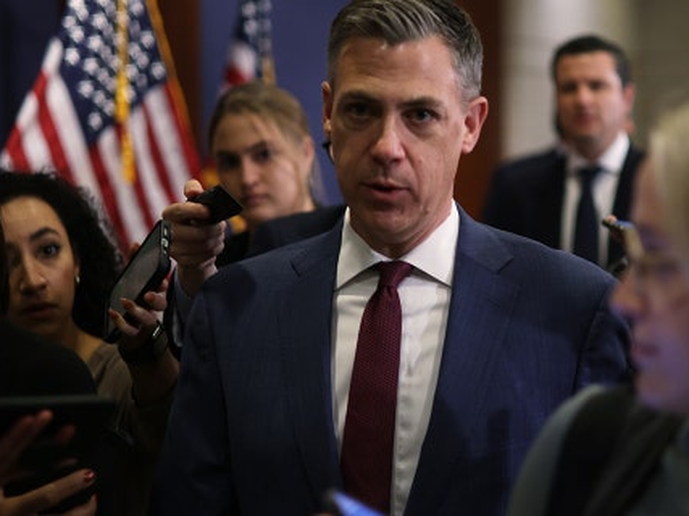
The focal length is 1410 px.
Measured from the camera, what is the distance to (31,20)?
5.45 meters

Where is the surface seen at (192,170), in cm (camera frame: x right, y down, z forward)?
(-62, -36, 574)

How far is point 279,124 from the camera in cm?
440

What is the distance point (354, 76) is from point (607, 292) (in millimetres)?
551

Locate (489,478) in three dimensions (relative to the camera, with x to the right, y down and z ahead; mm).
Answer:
(223, 338, 2170)

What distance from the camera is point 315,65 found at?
7264 millimetres

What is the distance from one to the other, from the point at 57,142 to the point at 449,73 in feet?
9.86

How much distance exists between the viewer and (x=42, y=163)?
500cm

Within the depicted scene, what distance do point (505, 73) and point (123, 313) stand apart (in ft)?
21.6

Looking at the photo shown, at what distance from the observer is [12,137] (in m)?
4.93

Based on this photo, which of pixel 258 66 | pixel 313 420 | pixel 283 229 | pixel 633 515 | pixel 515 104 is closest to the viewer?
pixel 633 515

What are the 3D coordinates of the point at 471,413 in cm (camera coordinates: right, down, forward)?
(20, 24, 218)

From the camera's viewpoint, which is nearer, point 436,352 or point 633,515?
point 633,515

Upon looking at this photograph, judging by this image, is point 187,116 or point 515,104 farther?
point 515,104

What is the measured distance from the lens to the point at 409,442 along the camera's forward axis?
2190mm

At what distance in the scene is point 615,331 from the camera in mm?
2240

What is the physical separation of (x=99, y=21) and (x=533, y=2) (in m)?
4.27

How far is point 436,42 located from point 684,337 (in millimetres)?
1003

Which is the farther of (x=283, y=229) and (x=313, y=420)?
(x=283, y=229)

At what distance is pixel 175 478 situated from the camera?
87.4 inches

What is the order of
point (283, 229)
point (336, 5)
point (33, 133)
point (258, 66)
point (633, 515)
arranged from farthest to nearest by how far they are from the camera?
point (336, 5)
point (258, 66)
point (33, 133)
point (283, 229)
point (633, 515)

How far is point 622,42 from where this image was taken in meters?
10.4

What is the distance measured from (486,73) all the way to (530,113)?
53cm
